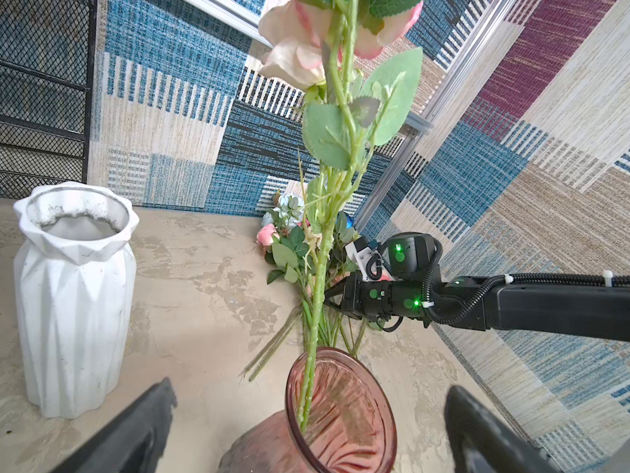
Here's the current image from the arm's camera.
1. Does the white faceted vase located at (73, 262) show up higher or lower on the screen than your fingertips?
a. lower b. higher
b
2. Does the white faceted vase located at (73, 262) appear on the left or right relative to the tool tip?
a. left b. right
a
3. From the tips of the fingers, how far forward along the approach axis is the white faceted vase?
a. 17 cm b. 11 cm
b
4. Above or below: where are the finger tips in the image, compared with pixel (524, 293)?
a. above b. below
b
